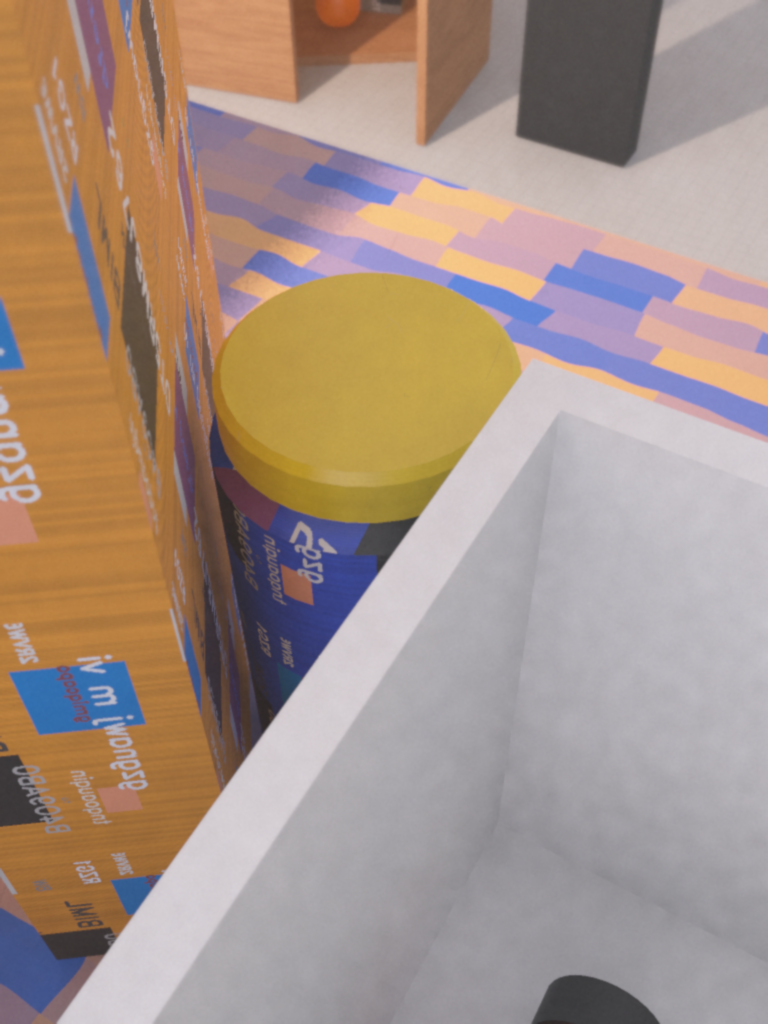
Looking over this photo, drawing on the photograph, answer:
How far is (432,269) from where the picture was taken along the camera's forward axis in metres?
0.496

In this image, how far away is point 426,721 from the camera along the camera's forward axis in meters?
0.199

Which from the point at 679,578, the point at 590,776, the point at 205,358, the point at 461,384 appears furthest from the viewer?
the point at 205,358

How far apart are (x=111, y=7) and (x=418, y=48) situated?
1.504m

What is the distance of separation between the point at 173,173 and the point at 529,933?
21.6 centimetres

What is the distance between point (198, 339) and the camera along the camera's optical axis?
289 millimetres

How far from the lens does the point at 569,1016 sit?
25.5 cm

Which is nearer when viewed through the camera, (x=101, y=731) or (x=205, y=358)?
(x=101, y=731)

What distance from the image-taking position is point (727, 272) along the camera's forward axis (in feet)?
1.616

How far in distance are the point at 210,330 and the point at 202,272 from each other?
0.059ft

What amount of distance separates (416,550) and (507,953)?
0.169 meters

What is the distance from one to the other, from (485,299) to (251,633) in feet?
0.807

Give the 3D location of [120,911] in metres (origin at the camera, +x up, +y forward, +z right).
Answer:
(-0.100, 0.285, -0.066)

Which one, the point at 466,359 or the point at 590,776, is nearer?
the point at 466,359

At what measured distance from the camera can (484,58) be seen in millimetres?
1824

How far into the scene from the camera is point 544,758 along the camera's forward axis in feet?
0.939

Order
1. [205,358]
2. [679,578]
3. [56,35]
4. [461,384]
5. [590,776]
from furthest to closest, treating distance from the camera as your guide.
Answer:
1. [205,358]
2. [590,776]
3. [461,384]
4. [679,578]
5. [56,35]

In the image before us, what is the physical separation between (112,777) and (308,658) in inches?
2.17

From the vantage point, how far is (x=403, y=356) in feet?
0.790

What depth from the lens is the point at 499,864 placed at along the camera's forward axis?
1.045ft

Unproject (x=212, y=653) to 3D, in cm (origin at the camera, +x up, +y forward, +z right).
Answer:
(-3.1, 25.2, -3.8)

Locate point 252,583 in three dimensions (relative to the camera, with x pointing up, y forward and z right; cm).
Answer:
(-1.6, 25.9, -3.0)

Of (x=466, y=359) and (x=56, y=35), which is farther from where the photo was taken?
(x=466, y=359)
